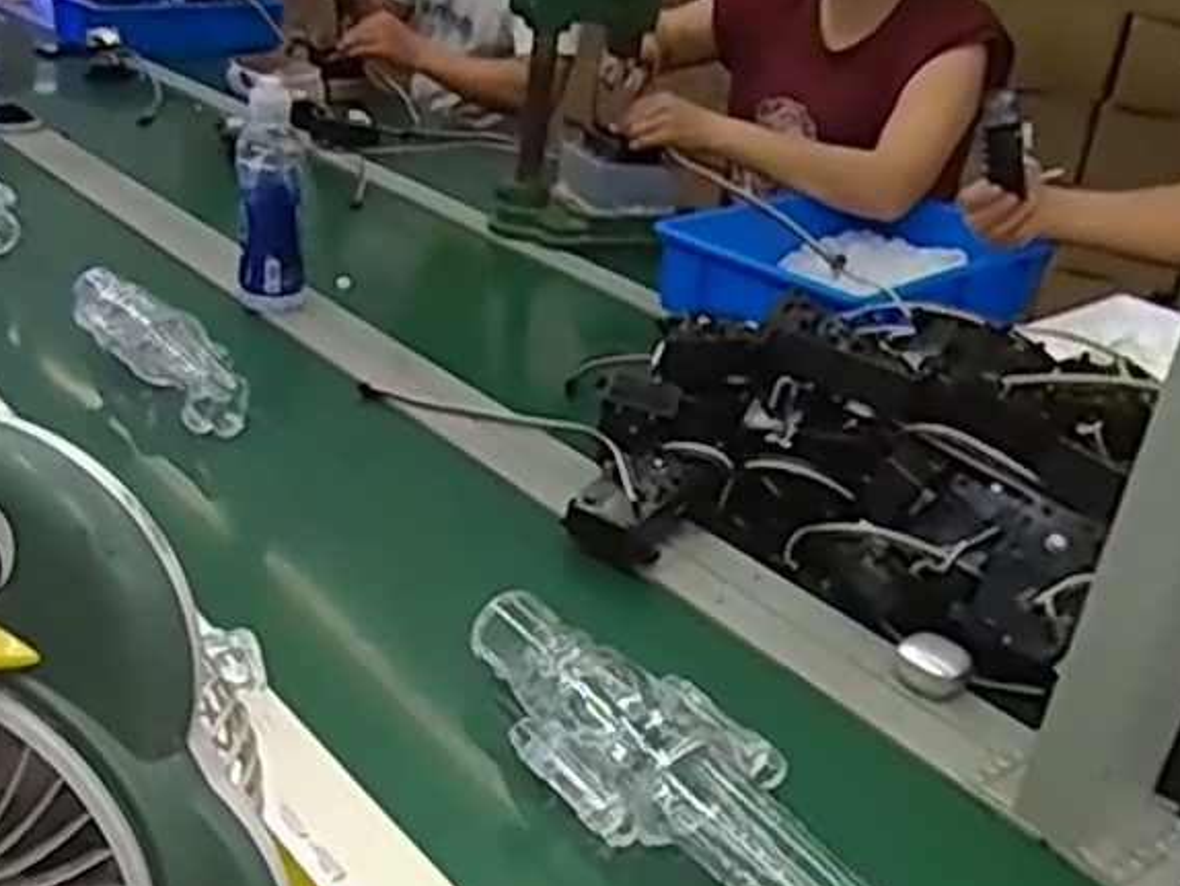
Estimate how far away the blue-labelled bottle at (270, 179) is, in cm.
128.6
